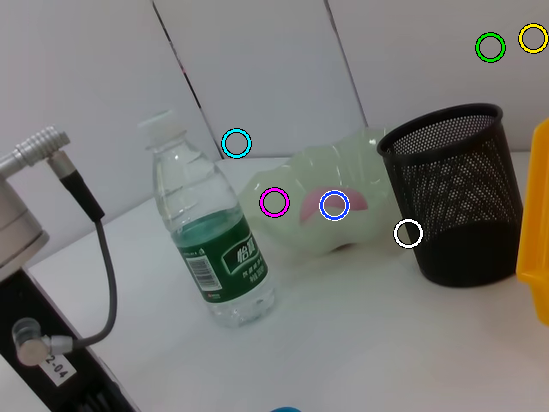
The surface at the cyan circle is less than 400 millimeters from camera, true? No
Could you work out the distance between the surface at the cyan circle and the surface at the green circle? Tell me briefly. The distance is about 525 millimeters.
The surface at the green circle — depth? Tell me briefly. 495 millimeters, roughly.
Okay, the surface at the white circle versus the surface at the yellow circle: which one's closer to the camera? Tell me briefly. That's the surface at the white circle.
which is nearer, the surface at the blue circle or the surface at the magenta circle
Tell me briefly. It's the surface at the blue circle.
